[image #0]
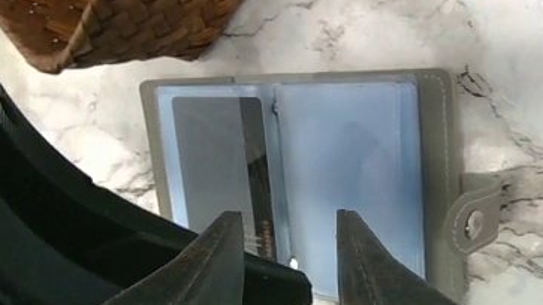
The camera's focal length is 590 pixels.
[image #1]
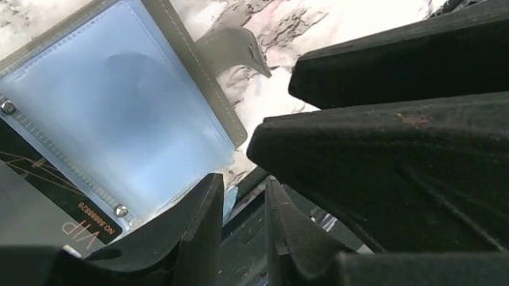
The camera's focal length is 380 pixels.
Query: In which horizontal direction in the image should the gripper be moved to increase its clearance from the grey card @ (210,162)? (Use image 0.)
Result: right
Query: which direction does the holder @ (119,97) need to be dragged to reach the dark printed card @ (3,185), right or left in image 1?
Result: left
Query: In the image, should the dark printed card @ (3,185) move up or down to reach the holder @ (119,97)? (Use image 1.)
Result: up
